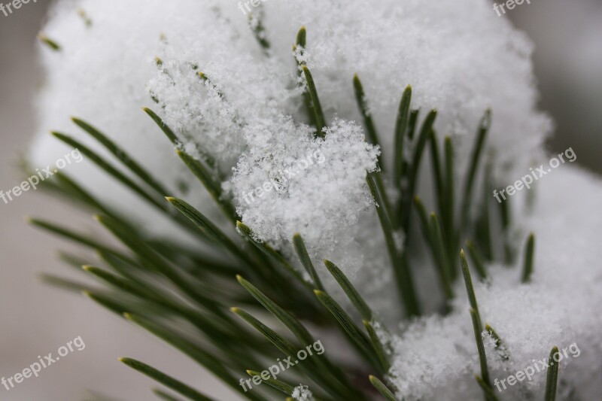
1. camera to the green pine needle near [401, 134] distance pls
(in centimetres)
10.6 cm from the camera.
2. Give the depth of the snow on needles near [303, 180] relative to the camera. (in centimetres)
9.5 cm, roughly.
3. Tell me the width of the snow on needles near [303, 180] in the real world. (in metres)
I'd put it at 0.019 m.
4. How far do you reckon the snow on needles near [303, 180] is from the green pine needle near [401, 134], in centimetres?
About 1.9 cm.
